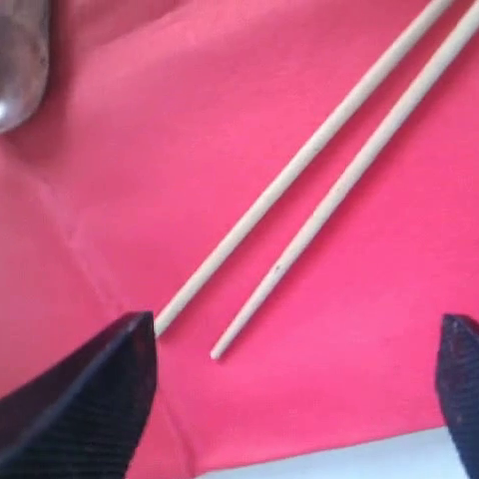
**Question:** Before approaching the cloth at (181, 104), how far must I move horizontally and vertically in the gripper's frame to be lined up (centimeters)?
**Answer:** The alignment correction needed for the cloth at (181, 104) in the gripper frame is 5 centimeters to the left and 4 centimeters up.

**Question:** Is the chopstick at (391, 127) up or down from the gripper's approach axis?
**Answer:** For pointing at the chopstick at (391, 127), the required vertical shift in the gripper frame is up.

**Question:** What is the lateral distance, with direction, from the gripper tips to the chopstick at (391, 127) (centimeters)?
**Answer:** Roughly 4 centimeters to the right for the chopstick at (391, 127).

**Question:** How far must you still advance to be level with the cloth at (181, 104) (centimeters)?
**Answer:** Roughly 12 centimeters ahead of the tips.

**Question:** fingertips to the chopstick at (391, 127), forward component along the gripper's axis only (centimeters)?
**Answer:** That'd be 10 centimeters.

